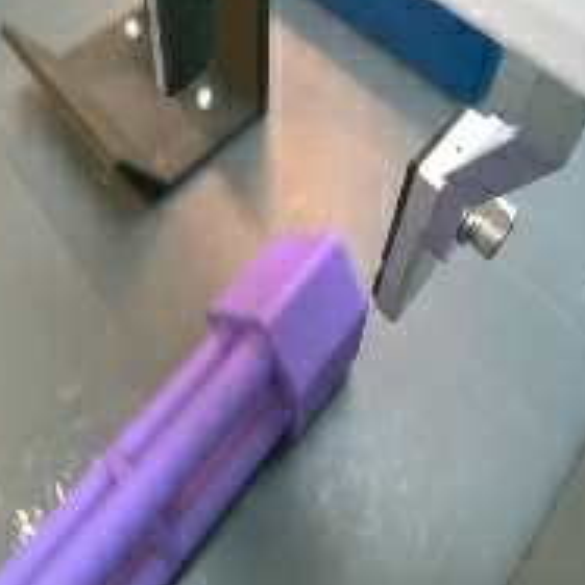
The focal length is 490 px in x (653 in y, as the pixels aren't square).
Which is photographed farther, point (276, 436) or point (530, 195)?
point (530, 195)

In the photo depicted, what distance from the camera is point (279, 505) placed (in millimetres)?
197

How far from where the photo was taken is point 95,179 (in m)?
0.267

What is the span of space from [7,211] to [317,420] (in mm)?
186

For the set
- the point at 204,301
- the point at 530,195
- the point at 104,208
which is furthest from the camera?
the point at 530,195

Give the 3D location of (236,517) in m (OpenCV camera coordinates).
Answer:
(-0.022, 0.066, 0.193)

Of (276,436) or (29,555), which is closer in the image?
(29,555)

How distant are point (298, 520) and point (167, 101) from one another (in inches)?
7.73

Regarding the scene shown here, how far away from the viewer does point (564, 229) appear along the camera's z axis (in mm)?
272

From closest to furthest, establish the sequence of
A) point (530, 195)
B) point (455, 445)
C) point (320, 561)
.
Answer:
point (320, 561)
point (455, 445)
point (530, 195)

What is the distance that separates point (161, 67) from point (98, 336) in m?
0.108

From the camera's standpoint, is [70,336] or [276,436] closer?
[276,436]

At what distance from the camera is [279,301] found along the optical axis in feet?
0.567

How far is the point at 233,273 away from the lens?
0.245m

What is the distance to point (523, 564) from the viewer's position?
18.7 centimetres

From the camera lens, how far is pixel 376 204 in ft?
0.892

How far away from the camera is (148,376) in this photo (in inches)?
8.52

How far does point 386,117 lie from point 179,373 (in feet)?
0.608

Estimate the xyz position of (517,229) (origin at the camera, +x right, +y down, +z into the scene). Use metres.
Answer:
(0.119, -0.025, 0.270)

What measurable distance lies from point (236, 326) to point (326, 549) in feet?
0.237

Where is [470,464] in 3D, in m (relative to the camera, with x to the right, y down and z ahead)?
(0.073, 0.053, 0.211)

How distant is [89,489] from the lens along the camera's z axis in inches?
6.64

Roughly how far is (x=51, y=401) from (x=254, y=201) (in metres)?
0.127
